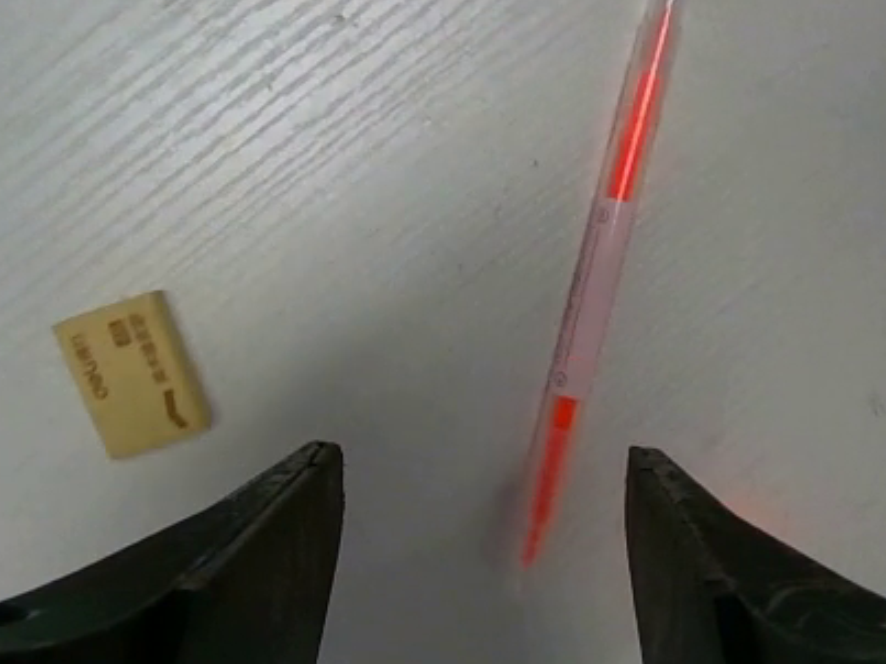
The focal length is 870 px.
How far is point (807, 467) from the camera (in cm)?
23.3
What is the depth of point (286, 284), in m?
0.200
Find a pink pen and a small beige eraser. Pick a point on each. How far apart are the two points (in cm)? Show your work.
Pink pen: pixel (612, 212), depth ~ 21.0 cm
Small beige eraser: pixel (124, 350), depth ~ 18.4 cm
Offset across the image ~ 11.3 cm
Depth offset = 21.0 - 18.4 = 2.6 cm
Straight-line distance = sqrt(offset across the image**2 + depth offset**2) = sqrt(11.3**2 + 2.6**2) = 11.6 cm
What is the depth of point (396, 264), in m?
0.203
